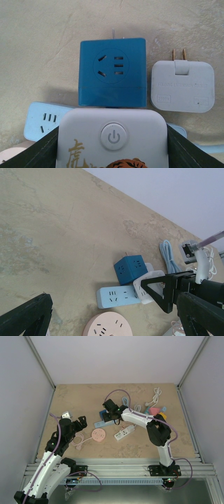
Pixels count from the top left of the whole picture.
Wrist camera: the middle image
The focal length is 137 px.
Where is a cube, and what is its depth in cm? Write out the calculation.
Pixel: (130, 269)
Endpoints: (116, 275), (144, 262)
Span in the image = sqrt((144 - 116)**2 + (275 - 262)**2) = 31 px
Physical span ~ 7.9 cm
Distance = focal length * physical span / span in the image = 137 * 7.9 / 31 = 34.9 cm
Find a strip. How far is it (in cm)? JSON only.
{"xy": [117, 296], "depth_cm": 30.9}
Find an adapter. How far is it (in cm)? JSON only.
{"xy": [138, 288], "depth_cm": 30.6}
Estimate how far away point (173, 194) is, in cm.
56.6
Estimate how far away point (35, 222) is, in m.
0.325
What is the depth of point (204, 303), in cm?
7.2
